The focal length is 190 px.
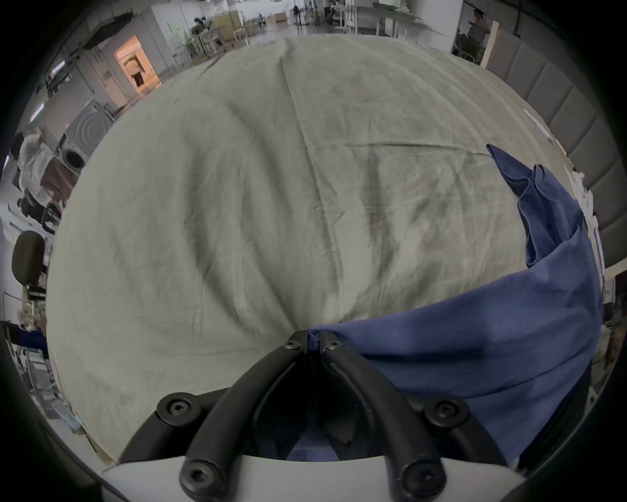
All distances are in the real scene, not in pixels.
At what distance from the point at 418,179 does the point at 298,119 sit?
0.375 feet

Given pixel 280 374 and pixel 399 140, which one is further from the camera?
pixel 399 140

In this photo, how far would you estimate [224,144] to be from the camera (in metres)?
0.142

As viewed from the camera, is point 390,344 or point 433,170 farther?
point 433,170

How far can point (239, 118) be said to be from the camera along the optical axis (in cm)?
14.7

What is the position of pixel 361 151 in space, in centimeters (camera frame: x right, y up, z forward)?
(3.7, 7.7, 12.7)

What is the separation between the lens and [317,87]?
15.7cm

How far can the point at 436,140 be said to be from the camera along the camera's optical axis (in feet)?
0.409

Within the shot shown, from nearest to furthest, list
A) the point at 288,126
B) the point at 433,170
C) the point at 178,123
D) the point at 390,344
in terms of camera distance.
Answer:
the point at 390,344 < the point at 433,170 < the point at 288,126 < the point at 178,123

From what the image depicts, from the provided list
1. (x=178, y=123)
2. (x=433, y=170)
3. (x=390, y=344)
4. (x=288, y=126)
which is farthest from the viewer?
(x=178, y=123)

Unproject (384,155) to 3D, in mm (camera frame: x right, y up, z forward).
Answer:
(54, 74, 124)

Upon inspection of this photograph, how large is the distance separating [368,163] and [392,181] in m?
0.022

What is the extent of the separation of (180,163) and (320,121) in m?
0.141

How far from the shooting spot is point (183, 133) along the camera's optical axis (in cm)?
15.5

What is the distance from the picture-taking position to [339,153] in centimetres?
12.9

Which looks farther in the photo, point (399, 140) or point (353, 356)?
point (399, 140)

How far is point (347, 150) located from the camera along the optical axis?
5.06 inches

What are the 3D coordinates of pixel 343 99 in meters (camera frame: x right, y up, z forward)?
(0.030, 0.154, 0.145)

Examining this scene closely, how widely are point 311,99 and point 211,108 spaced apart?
0.426 feet

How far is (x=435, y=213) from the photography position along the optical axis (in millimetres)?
113

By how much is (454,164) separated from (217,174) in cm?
20.3

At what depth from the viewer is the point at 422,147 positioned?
0.404 feet
